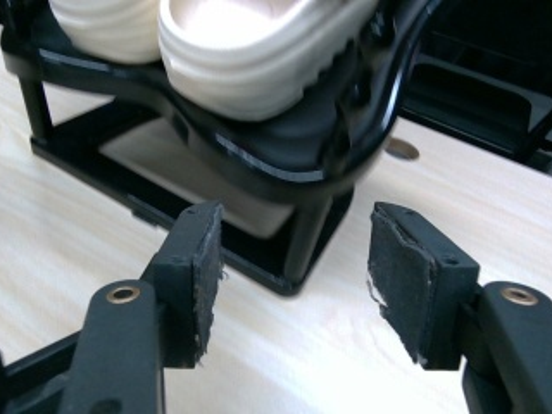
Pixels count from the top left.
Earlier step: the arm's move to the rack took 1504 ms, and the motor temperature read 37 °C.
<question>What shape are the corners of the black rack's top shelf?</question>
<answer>The corners of the top shelf are rounded.</answer>
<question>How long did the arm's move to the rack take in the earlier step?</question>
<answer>The arm's move to the rack took 1504 ms.</answer>
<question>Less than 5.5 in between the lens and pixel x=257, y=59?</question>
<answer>No.</answer>
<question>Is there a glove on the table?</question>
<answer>No, there is no glove on the table.</answer>
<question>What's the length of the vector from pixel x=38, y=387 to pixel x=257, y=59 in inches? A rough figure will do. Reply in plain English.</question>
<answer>They're about 6 in apart.</answer>
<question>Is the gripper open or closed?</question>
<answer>Open</answer>
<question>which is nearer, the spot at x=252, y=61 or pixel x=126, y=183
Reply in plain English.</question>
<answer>The spot at x=252, y=61 sits closer.</answer>
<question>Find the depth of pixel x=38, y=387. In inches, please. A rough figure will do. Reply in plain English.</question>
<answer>About 2 in.</answer>
